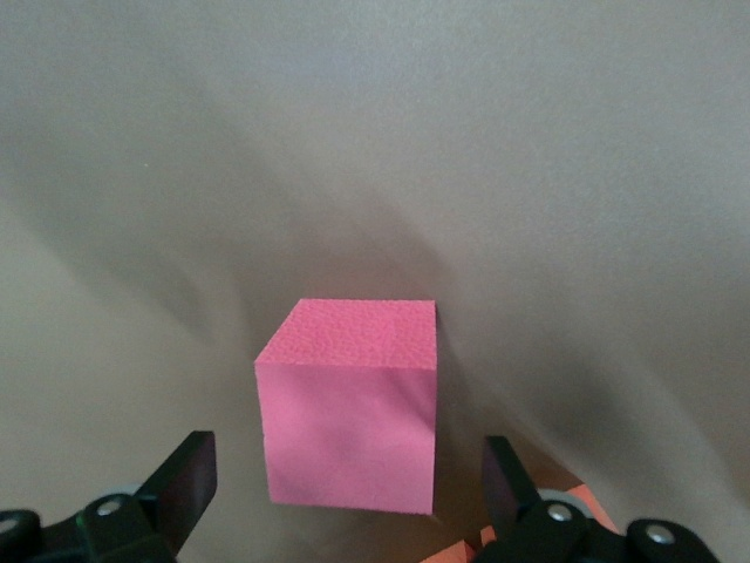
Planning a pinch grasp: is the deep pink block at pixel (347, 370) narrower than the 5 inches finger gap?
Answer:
yes
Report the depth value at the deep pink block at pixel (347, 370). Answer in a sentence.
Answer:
The deep pink block at pixel (347, 370) is at a depth of 147 millimetres.
